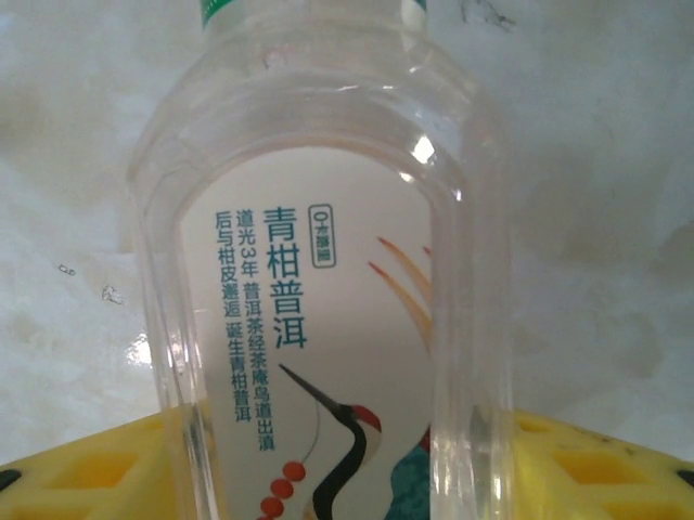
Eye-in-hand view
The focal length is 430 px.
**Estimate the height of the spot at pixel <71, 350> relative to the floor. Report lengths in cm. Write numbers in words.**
zero centimetres

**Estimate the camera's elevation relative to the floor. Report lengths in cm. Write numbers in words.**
eleven centimetres

